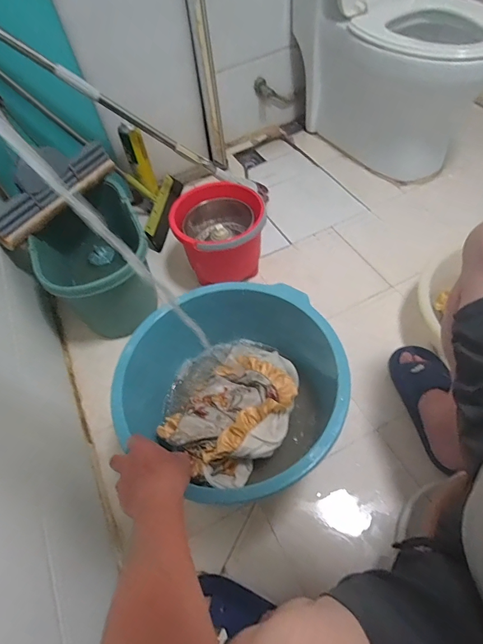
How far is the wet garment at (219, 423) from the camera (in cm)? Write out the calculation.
Endpoints: (250, 340), (199, 484)
Real size ≈ 29.2 cm
Size in the image = √((250 − 199)² + (484 − 340)²) = 153 px
Focal length ≈ 360 px
Distance from the camera = focal length × real size / size in the image = 360 × 29.2 / 153 = 68.7 cm
